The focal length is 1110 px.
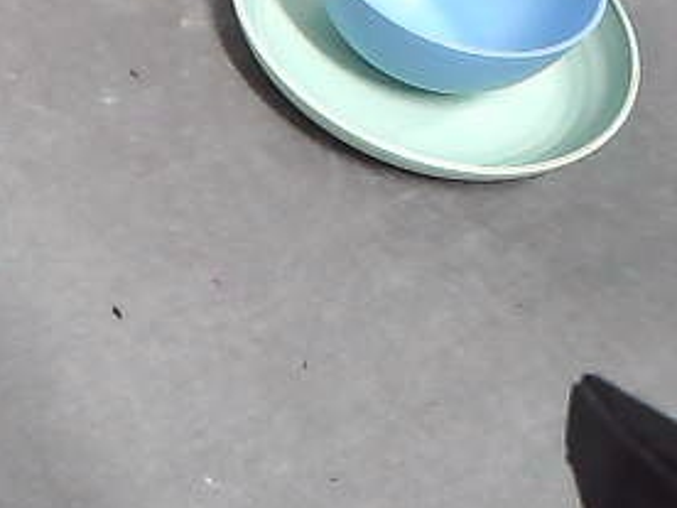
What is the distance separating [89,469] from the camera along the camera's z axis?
381mm

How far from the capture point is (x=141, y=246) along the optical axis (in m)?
0.433

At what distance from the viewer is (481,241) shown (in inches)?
19.17

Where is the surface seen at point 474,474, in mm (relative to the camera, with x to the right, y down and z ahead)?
(48, 79, 426)

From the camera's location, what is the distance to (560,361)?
46.5cm

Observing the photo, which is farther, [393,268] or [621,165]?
[621,165]

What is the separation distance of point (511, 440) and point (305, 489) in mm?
85

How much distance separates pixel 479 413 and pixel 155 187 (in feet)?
0.503

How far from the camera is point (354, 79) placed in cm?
50.8

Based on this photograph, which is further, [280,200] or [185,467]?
[280,200]

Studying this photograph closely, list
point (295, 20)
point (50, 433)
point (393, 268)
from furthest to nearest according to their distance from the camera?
point (295, 20) > point (393, 268) > point (50, 433)

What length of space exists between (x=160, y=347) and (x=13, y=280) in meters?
0.061

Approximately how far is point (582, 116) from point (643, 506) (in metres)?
0.442

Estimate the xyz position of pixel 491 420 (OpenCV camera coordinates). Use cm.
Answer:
(5.7, 6.2, 44.0)

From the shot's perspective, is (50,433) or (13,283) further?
(13,283)

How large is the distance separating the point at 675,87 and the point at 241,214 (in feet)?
0.822

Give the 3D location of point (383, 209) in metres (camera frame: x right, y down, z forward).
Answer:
(0.019, -0.019, 0.480)

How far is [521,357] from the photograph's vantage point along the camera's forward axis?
18.15 inches

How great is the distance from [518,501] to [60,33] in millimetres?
269

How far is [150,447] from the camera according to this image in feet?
1.285

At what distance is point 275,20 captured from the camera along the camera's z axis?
50.8 cm

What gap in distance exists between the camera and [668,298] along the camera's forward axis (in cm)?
50.1

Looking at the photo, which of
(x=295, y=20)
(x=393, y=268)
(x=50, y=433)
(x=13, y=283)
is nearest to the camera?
(x=50, y=433)
